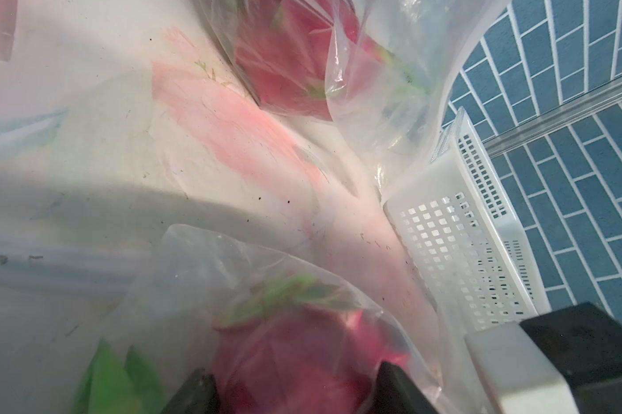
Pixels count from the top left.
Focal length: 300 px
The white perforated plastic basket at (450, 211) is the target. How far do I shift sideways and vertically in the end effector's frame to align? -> Right: 16.8 centimetres / down: 6.3 centimetres.
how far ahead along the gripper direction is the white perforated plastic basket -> 21.9 centimetres.
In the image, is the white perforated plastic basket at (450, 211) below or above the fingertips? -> Above.
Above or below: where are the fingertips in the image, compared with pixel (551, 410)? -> Above.
